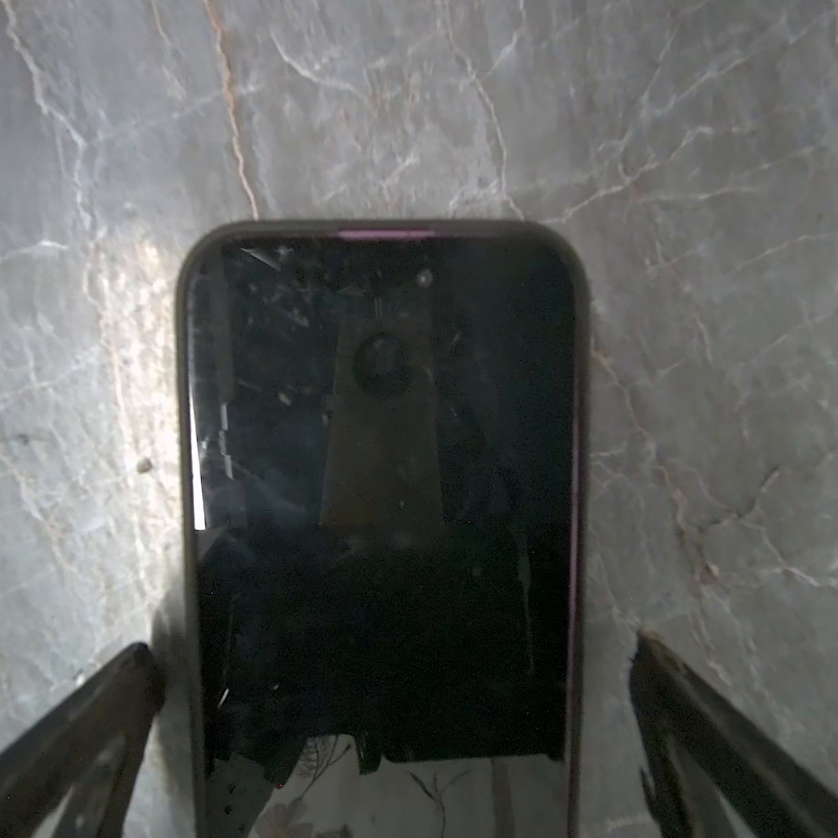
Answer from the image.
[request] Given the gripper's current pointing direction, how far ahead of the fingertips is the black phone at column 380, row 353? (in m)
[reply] 0.02 m.
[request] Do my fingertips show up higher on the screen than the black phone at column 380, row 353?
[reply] No.
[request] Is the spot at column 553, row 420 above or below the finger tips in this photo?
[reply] Above.
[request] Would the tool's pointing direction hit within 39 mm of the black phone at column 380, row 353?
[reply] No.
